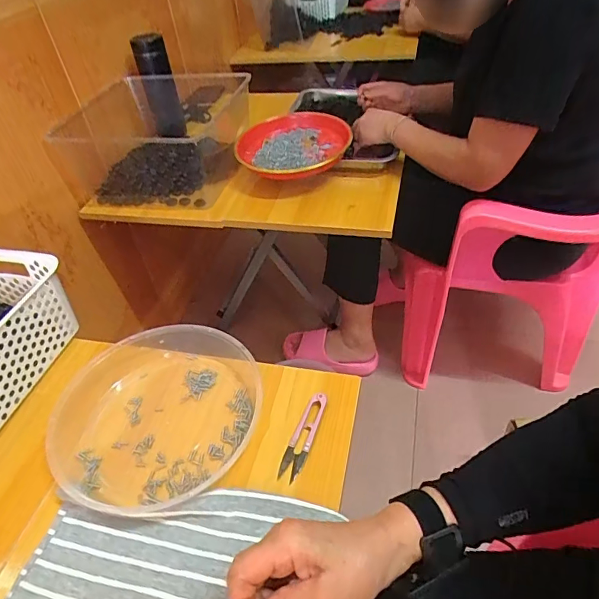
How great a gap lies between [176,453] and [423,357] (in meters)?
0.73

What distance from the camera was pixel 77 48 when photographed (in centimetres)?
86.7

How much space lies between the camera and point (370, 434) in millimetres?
1077

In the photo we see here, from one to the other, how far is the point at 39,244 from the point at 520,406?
106.8 centimetres

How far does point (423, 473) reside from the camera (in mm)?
1025

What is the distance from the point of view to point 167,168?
929mm

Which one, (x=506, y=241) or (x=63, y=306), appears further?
(x=506, y=241)

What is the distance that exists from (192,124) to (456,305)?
0.81 metres

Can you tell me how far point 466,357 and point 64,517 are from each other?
3.698 ft

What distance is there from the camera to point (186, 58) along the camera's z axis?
126.8 cm

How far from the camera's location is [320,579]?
307 millimetres

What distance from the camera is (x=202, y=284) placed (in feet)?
5.23

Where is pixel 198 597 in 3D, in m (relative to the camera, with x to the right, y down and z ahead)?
(-0.087, 0.257, 0.395)

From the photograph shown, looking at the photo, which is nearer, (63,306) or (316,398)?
(316,398)

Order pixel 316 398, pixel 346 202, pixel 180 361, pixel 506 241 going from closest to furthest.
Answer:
1. pixel 316 398
2. pixel 180 361
3. pixel 506 241
4. pixel 346 202

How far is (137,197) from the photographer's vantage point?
2.943ft

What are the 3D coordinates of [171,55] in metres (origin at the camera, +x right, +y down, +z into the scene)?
(-0.350, -0.668, 1.258)

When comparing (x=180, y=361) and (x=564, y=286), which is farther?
(x=564, y=286)

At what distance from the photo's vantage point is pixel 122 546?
0.43 meters

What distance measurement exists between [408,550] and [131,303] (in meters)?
0.95

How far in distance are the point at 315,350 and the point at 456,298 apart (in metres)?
0.38

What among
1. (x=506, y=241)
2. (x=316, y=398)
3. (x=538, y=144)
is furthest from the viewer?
(x=506, y=241)

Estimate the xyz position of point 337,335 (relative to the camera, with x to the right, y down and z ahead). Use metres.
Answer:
(0.095, 0.091, 1.148)
